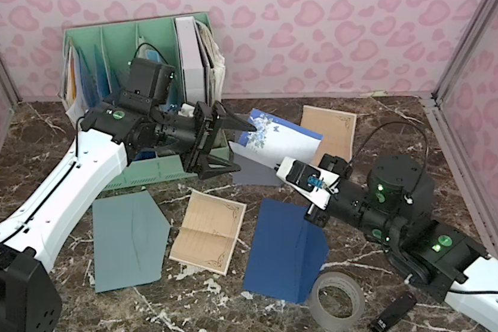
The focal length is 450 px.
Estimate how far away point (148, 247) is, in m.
0.95
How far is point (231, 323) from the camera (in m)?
0.86
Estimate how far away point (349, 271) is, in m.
0.92
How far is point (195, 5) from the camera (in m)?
1.06
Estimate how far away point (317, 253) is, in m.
0.94
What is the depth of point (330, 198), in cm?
62.5
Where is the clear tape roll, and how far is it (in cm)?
(335, 301), 87.9 cm
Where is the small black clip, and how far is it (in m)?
(393, 316), 0.830 m
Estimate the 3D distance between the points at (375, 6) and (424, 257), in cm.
72.2
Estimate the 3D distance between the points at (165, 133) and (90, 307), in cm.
42.7
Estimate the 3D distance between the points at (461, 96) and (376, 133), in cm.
26.1
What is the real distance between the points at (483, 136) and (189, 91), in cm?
74.6
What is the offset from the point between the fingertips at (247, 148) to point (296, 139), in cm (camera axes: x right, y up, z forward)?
8.1, 1.6, 0.3
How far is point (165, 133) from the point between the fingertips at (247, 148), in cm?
14.6
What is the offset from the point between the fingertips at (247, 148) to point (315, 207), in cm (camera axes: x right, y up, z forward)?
8.4, -7.9, -11.6
